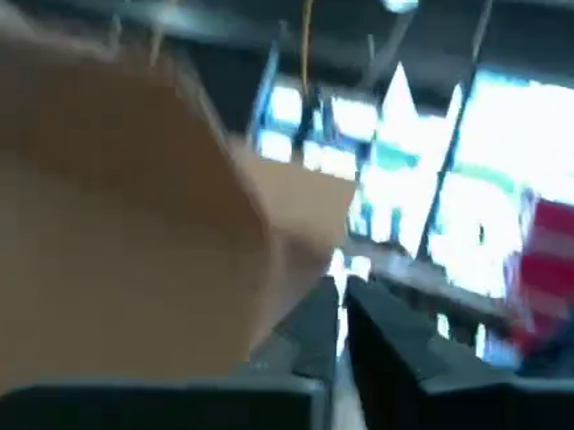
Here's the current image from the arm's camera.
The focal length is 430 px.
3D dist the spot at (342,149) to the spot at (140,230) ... 105.2 inches
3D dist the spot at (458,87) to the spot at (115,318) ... 115.9 inches
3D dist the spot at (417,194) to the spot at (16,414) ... 109.3 inches
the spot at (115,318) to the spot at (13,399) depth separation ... 7.2 inches
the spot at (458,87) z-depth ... 108.7 inches
